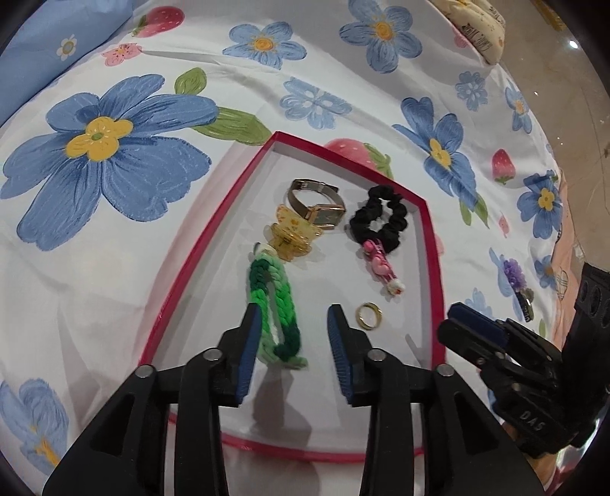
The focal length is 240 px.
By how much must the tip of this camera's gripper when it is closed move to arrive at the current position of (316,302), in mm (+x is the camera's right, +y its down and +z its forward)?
(18, 6, 51)

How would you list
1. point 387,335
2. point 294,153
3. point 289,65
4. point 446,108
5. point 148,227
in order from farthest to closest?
point 446,108, point 289,65, point 294,153, point 387,335, point 148,227

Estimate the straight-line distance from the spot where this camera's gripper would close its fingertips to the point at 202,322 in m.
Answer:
0.064

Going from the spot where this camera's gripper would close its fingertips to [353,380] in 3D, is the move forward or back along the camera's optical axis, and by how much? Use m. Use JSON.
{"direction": "back", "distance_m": 0.061}

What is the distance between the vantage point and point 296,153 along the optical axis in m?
0.263

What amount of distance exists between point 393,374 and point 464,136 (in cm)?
63.4

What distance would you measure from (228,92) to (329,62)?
0.214 meters

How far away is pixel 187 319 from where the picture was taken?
14.2 cm

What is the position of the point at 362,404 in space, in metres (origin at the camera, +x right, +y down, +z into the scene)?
(0.023, 0.052, 0.065)

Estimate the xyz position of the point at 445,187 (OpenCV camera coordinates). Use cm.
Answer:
(28.9, -12.1, 36.8)

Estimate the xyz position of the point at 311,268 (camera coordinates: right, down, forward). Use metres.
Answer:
(0.014, 0.014, 0.198)

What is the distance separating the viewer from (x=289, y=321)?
6.22 inches

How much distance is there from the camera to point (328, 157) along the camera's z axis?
10.48 inches

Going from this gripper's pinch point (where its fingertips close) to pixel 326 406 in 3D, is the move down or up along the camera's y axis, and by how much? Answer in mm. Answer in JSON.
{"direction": "down", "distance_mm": 75}

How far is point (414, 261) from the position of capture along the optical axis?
0.805 feet

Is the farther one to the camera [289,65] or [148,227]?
[289,65]

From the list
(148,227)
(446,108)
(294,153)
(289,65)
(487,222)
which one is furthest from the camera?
(487,222)

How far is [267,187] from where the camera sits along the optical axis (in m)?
0.226

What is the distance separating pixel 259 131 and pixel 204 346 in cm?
24.8

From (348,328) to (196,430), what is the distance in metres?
0.073

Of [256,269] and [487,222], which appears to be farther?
[487,222]

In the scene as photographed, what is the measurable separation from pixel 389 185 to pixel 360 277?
118mm

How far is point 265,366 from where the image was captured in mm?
141

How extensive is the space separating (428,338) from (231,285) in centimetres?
18.1

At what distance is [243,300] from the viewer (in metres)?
0.163

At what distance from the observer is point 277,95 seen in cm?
29.5

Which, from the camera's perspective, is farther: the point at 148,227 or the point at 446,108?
the point at 446,108
